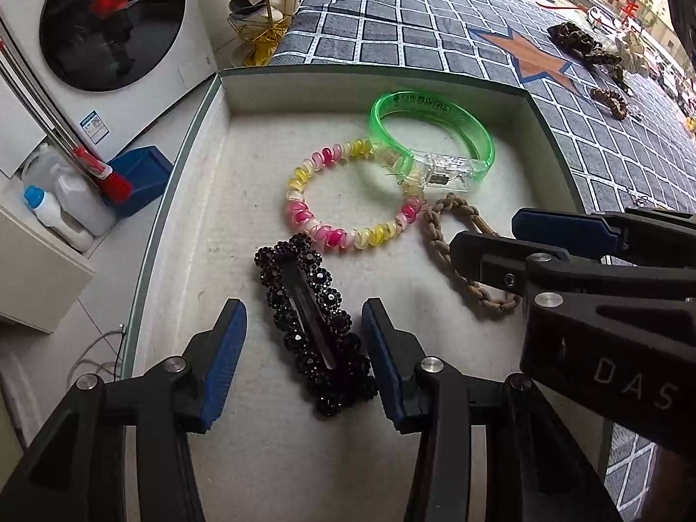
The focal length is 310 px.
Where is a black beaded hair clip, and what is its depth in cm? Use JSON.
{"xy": [304, 301], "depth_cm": 12.7}
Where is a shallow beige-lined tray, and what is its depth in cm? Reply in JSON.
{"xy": [274, 467], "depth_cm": 10.1}
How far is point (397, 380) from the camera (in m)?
0.072
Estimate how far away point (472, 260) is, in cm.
10.7
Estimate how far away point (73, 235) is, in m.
0.726
